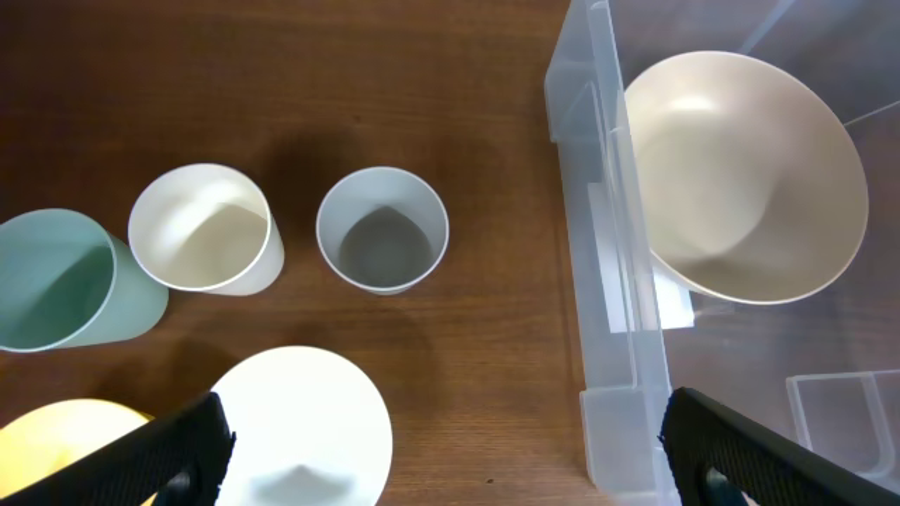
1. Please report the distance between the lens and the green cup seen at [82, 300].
31.0 cm
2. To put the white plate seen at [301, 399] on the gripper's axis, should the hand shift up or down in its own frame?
down
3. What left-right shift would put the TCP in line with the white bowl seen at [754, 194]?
25.0 cm right
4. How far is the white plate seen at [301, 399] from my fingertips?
24.5 cm
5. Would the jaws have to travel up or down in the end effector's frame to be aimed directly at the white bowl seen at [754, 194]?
down
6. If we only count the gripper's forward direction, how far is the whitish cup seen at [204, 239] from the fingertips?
22.2 cm
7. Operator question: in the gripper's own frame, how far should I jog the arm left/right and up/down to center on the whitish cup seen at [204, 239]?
17.5 cm left and 6.0 cm down
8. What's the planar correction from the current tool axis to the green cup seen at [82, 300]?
25.3 cm left and 9.2 cm down
